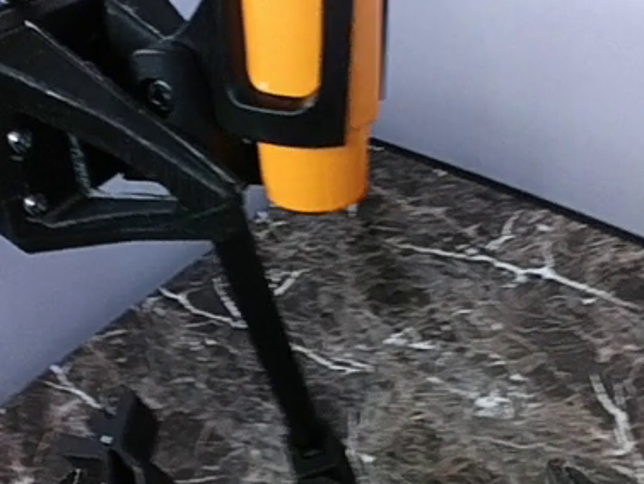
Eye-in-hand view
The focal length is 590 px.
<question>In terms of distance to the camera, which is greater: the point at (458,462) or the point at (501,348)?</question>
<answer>point at (501,348)</answer>
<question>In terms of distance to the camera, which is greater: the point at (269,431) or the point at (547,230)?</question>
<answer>point at (547,230)</answer>
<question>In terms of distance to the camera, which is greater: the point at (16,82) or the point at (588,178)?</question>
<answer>point at (588,178)</answer>
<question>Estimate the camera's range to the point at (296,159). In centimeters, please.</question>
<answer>12.6</answer>
